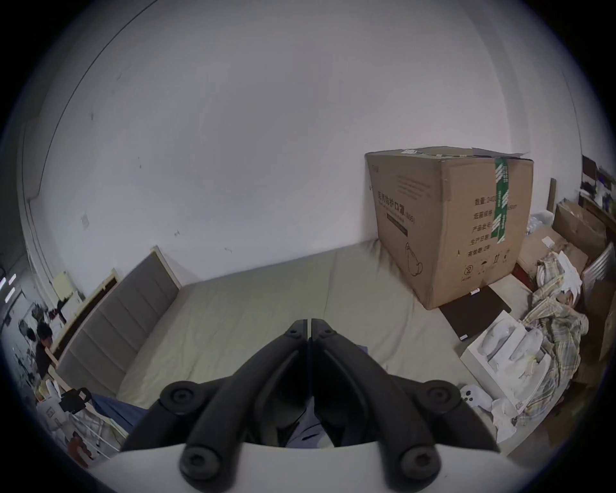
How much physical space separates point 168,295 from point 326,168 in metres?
1.35

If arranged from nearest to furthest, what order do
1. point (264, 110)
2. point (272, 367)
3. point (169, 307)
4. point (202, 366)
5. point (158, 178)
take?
point (272, 367) < point (202, 366) < point (264, 110) < point (158, 178) < point (169, 307)

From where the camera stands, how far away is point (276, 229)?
1.03 m

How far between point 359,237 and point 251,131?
0.85m

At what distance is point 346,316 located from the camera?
62.4cm

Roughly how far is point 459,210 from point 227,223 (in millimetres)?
1084

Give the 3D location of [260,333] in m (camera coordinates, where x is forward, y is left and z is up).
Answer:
(0.647, 0.185, -0.342)

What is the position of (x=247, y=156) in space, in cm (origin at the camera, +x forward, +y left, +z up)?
(84.2, 31.3, 46.8)

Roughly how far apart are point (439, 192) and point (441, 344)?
0.44m

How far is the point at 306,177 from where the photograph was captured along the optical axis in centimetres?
90.2

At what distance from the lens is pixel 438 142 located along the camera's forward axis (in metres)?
0.77

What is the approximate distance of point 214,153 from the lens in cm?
82.1

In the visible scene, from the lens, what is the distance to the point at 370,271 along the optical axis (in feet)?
2.66

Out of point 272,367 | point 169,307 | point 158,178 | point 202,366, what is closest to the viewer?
point 272,367

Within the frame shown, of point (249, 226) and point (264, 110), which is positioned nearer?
point (264, 110)

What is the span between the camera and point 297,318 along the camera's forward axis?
0.68 meters

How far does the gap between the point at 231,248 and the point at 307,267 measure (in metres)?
0.49

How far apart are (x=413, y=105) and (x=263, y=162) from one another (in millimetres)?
885

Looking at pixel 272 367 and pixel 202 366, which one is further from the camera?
pixel 202 366

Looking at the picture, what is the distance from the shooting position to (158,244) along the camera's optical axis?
1056 mm

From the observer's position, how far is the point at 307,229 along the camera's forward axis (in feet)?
3.40

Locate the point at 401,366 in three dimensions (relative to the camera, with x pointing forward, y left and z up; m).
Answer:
(0.400, -0.266, -0.338)

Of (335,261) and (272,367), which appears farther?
(335,261)
